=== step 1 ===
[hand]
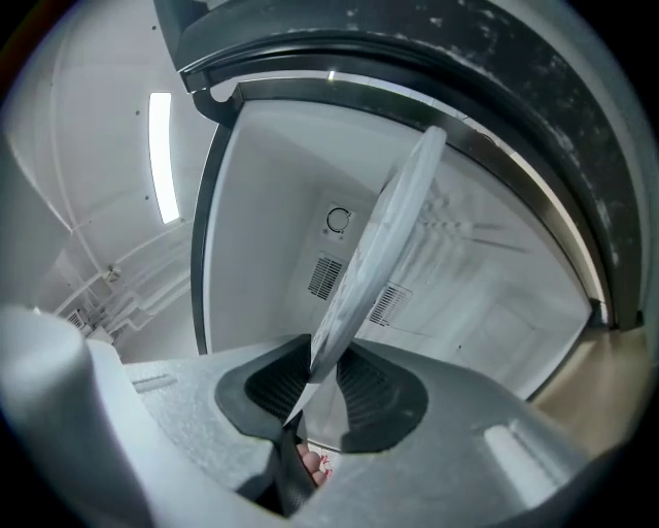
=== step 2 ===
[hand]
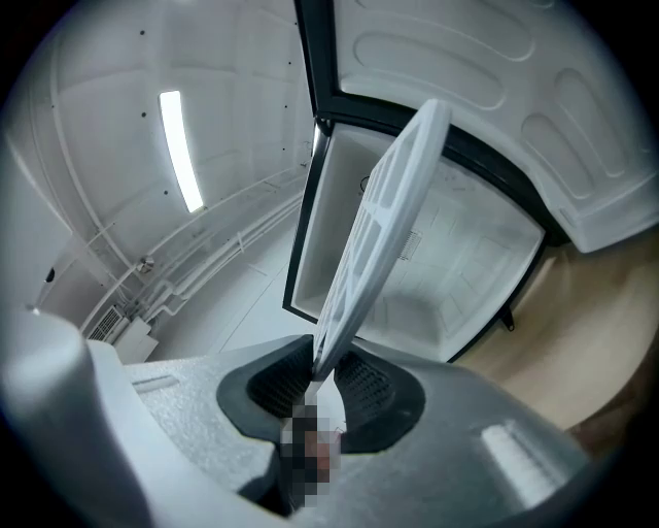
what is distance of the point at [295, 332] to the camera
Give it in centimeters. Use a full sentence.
The distance between the lens and the point at [295, 332] is 199.4 cm.
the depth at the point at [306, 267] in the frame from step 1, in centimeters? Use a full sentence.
The camera's distance to the point at [306, 267] in the frame from step 1 comes out to 32.5 cm.
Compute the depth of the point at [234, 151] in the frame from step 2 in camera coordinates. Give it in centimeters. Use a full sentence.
Looking through the camera, the point at [234, 151] in the frame from step 2 is about 203.4 cm away.
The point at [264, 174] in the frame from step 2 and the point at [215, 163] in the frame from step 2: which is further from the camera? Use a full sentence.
Ranking the point at [264, 174] in the frame from step 2 and the point at [215, 163] in the frame from step 2 by depth, the farther comes out as the point at [264, 174] in the frame from step 2.
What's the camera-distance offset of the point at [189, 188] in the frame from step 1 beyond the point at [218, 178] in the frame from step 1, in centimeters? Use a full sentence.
How much farther the point at [189, 188] in the frame from step 1 is than the point at [218, 178] in the frame from step 1 from the camera: 165.9 cm.
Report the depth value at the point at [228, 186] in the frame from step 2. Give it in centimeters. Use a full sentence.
The point at [228, 186] in the frame from step 2 is at a depth of 223.4 cm.
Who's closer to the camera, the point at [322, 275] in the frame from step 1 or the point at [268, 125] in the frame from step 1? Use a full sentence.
When the point at [322, 275] in the frame from step 1 and the point at [268, 125] in the frame from step 1 are compared by distance to the camera, the closer is the point at [268, 125] in the frame from step 1.
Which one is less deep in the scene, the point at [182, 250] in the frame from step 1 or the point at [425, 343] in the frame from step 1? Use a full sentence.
Measured from the camera, the closer of the point at [182, 250] in the frame from step 1 and the point at [425, 343] in the frame from step 1 is the point at [425, 343] in the frame from step 1.
